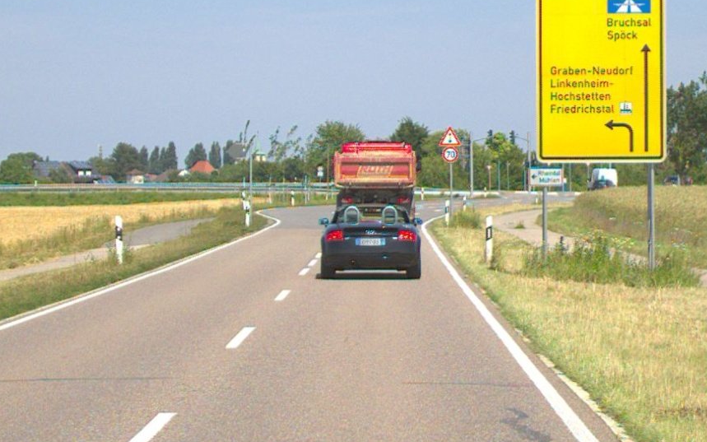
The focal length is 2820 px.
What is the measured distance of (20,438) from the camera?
1766cm

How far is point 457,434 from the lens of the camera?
1775 cm

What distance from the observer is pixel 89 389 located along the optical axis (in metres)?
21.9

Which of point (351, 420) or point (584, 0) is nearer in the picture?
point (351, 420)

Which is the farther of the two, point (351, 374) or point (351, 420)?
point (351, 374)

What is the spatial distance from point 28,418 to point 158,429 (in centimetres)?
143

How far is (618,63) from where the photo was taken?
161 feet

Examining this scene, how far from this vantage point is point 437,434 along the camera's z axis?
1776 cm

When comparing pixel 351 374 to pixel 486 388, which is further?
pixel 351 374

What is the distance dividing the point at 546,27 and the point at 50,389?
92.4ft

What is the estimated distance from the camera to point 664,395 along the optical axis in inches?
805

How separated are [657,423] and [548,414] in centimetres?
129

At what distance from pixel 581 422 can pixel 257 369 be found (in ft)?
18.7

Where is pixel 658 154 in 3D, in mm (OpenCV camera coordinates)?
(5313, -1150, 49197)

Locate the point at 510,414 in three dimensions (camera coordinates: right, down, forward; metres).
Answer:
(1.07, 1.32, 19.27)

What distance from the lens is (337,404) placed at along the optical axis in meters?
20.0

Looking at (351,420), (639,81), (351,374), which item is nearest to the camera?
(351,420)

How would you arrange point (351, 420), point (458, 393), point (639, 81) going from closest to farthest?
point (351, 420)
point (458, 393)
point (639, 81)

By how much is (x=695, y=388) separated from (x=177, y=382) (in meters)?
4.19

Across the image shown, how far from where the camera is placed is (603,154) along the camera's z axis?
4922 centimetres

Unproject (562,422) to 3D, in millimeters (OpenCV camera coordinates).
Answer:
(1406, 1343, 18903)

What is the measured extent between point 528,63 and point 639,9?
85.1 inches

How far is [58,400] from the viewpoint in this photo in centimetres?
2087
